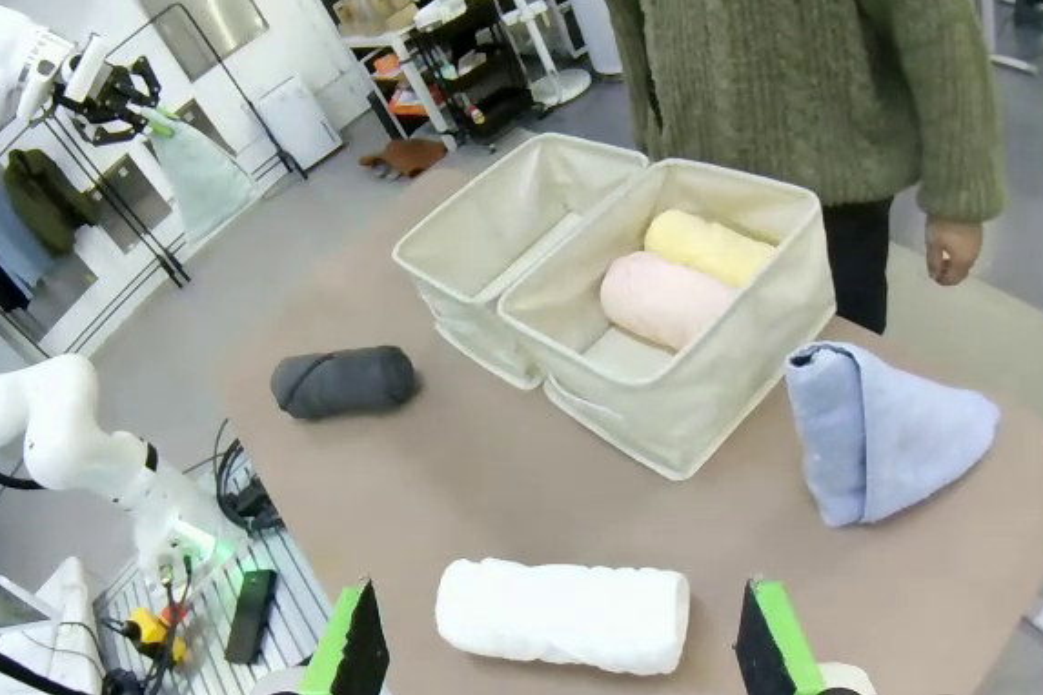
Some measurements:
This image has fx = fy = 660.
In terms of distance to the camera, which is greater: the light blue towel at 887,435 or the yellow roll at 688,241?

yellow roll

Camera distance of the white roll at 616,621 (cm)?

47.4

Ignore everything else; how wide is the white roll at 616,621 (cm)?

8.2

